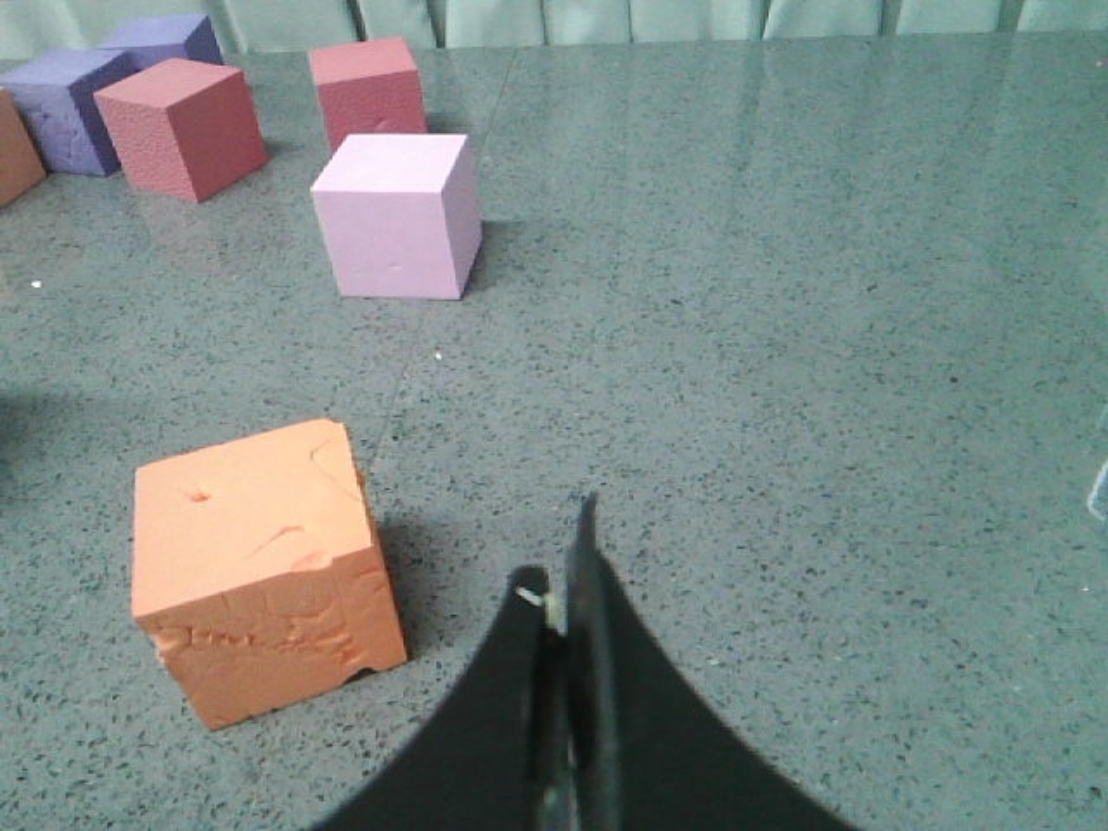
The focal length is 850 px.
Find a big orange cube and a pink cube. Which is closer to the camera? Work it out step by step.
Big orange cube: pixel (264, 605), depth ≈ 23.7 cm
Pink cube: pixel (393, 198), depth ≈ 39.2 cm
Comparison: 23.7 < 39.2
Closer to the camera: big orange cube
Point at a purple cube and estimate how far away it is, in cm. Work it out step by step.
Position in the image: (52, 87)
Edge pixels: (63, 169), (68, 48)
Size in pixels = √((68 − 63)² + (169 − 48)²) = 121 px
Real size ≈ 7.8 cm
Depth = focal length × real size / size in pixels = 850 × 7.8 / 121 = 54.8 cm
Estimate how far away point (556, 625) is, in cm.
9.9
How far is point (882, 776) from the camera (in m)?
0.240
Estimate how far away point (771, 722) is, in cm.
25.4
